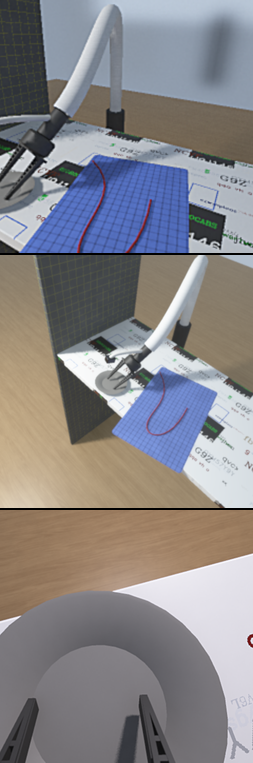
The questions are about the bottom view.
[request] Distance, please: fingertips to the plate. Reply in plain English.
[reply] It's 1.3 centimeters.
